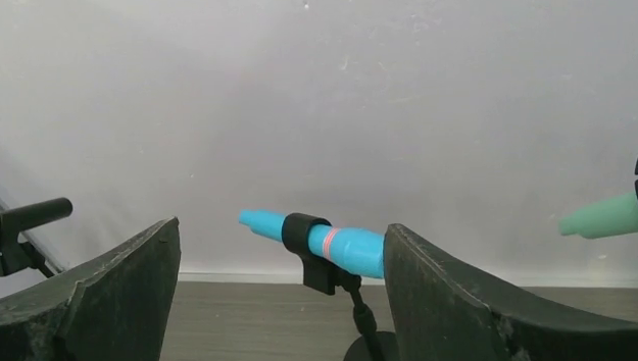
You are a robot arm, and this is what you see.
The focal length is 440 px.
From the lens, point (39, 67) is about 24.1 inches away.
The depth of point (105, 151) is 27.4 inches.
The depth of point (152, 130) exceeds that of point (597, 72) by 6.8 inches.
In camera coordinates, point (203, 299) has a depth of 31.5 inches.
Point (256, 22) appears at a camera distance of 20.1 inches.
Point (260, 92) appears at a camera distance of 22.4 inches.
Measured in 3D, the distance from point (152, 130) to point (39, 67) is 7.3 inches.
